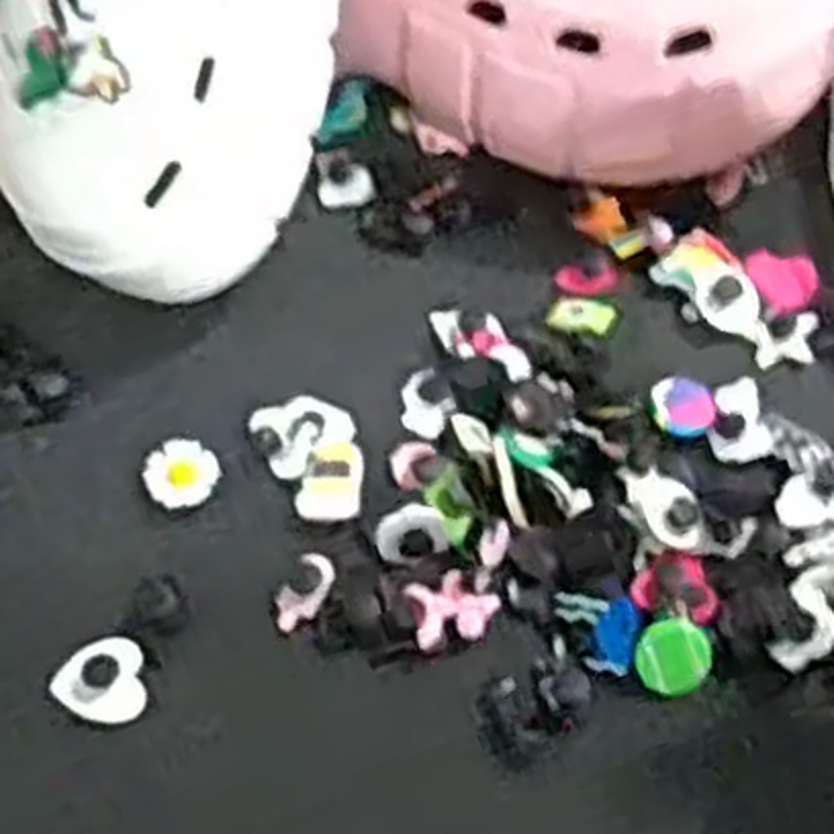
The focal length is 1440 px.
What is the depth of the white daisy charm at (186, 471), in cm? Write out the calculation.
Opposite edges: (140, 476), (221, 476)
True size ≈ 2.8 cm
Size in the image = 221 − 140 = 81 px
Depth = focal length × true size ÷ size in the image = 1440 × 2.8 ÷ 81 = 49.8 cm
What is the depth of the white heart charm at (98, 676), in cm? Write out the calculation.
Opposite edges: (48, 686), (146, 687)
True size ≈ 3.1 cm
Size in the image = √((146 − 48)² + (687 − 686)²) = 98 px
Depth = focal length × true size ÷ size in the image = 1440 × 3.1 ÷ 98 = 45.6 cm
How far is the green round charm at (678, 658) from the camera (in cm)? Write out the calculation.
Opposite edges: (673, 617), (673, 699)
True size ≈ 2.6 cm
Size in the image = 699 − 617 = 82 px
Depth = focal length × true size ÷ size in the image = 1440 × 2.6 ÷ 82 = 45.7 cm
